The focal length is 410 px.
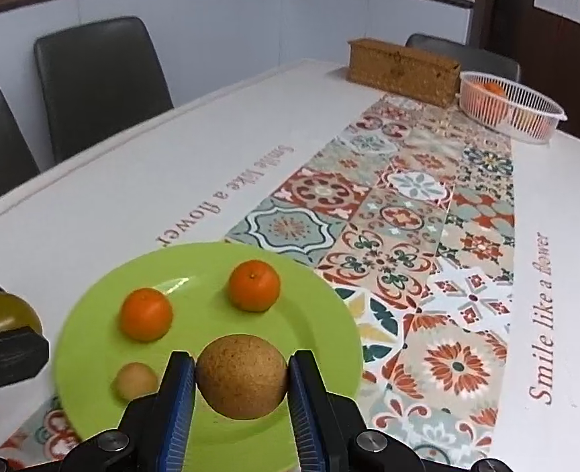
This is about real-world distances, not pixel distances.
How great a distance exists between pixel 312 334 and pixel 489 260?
0.236m

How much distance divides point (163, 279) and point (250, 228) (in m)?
0.121

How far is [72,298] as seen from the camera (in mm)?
323

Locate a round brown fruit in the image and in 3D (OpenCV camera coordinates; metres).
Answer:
(242,377), at (-0.013, 0.039, 0.110)

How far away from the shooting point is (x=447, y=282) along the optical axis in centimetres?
38.2

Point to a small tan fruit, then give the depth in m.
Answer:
(136,380), 0.239 m

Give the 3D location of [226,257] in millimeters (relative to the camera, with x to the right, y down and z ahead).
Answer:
(-55, 19, 357)

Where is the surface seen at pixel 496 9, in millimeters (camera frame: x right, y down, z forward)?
(1117, -1182, 1746)

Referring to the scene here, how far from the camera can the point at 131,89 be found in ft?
3.391

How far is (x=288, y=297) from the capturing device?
0.330m

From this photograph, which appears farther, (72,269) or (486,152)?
(486,152)

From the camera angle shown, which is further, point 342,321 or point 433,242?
point 433,242

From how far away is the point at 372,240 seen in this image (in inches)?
16.81

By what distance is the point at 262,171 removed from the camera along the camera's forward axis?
529mm

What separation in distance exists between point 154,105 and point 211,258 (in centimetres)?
90.6

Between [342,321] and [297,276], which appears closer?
[342,321]

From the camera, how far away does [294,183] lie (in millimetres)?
509

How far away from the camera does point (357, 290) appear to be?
36.3cm

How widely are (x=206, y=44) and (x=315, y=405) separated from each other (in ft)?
5.085
